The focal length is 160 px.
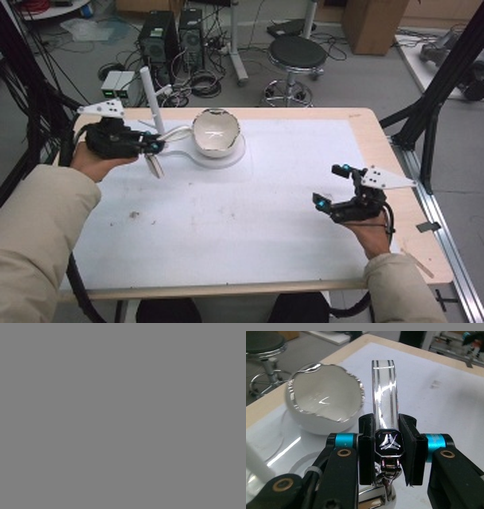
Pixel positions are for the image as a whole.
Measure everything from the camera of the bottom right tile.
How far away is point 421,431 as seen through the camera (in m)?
0.348

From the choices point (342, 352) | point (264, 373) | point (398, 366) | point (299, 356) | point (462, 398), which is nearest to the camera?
point (462, 398)

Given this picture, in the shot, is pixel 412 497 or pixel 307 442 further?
pixel 307 442

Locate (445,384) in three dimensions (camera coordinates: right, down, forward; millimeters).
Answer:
(251, -110, 492)

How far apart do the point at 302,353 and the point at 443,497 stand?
86.39 inches

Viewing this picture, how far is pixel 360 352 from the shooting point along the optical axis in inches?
23.27

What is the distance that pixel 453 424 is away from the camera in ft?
1.223

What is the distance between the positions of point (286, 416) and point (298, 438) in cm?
6.5

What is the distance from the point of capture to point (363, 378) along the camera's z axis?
1.566ft

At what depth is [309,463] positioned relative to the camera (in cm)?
27.9

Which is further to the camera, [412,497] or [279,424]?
[279,424]

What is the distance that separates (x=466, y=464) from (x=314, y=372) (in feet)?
0.892

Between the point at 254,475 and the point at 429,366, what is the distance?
0.580 meters

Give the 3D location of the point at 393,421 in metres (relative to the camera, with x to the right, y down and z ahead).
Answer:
(0.017, 0.001, 0.098)

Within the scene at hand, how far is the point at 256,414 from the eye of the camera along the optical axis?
1.167 ft

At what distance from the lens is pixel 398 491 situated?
255 millimetres

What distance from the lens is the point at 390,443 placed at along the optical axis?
90 mm
